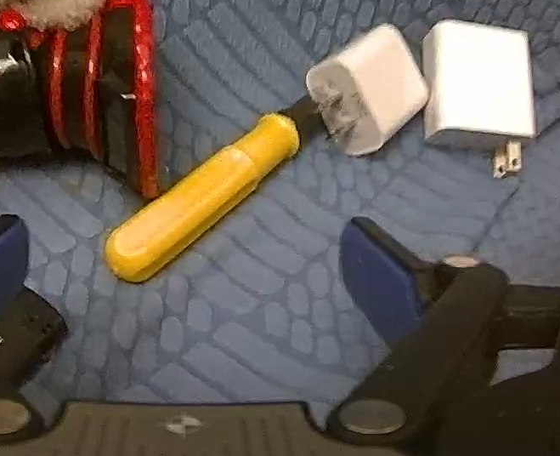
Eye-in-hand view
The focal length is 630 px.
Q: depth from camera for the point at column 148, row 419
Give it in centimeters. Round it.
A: About 7 centimeters.
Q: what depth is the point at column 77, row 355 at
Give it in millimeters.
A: About 197 millimeters.
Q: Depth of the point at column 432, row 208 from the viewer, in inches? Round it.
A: About 11 inches.
